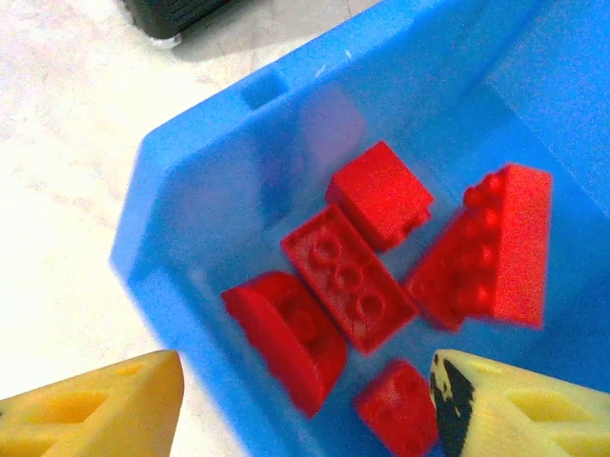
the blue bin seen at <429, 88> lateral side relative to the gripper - right
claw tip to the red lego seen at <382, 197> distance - 3.9 inches
